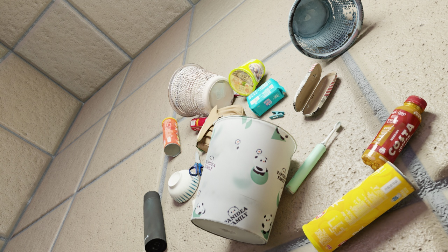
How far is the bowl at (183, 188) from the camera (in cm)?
110.9
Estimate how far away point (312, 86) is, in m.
0.89
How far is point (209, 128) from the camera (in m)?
1.03
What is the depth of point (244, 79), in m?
1.15
